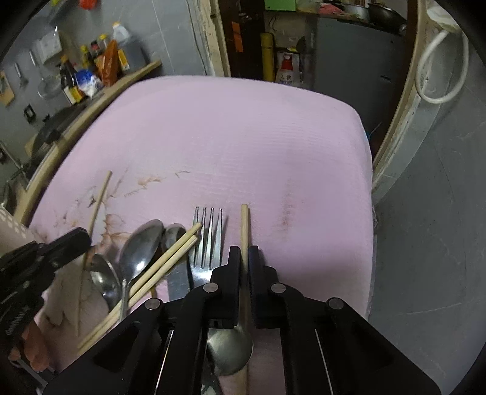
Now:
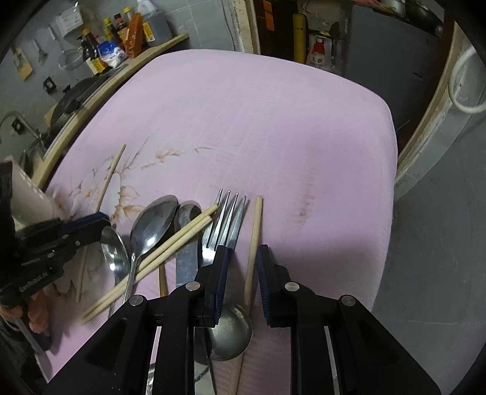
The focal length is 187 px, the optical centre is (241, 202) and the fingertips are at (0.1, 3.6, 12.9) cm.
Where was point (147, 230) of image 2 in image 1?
[136, 255]
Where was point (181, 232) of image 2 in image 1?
[168, 253]
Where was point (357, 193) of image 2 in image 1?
[335, 201]
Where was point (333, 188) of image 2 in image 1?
[311, 198]
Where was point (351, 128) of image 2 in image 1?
[322, 139]
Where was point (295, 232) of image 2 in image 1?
[279, 241]
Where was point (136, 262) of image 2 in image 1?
[127, 287]
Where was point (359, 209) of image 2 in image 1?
[339, 216]
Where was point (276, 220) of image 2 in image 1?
[259, 232]
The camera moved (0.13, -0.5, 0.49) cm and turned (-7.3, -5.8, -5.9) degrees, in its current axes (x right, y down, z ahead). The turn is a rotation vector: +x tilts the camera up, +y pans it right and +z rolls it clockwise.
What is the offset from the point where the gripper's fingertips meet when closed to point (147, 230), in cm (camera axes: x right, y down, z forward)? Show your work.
Match in image 1: (136, 255)
Lens distortion: too large to triangulate
Depth ~ 13.1 cm
Right of the camera ~ -7.2 cm
Down from the camera ~ 2.2 cm
Offset = (right, down, depth) - fingertips = (-7.2, 2.2, 13.1) - (0.1, 3.6, 12.9) = (-7.3, -1.4, 0.2) cm
Is that point where the fingertips would close? no
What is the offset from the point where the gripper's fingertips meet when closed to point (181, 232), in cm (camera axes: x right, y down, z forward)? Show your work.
Match in image 1: (168, 253)
Lens distortion: too large to triangulate
Depth ~ 12.5 cm
Right of the camera ~ -4.2 cm
Down from the camera ~ 2.1 cm
Offset = (right, down, depth) - fingertips = (-4.2, 2.1, 12.5) - (0.1, 3.6, 12.9) = (-4.3, -1.5, -0.4) cm
Is that point where the fingertips would close? maybe
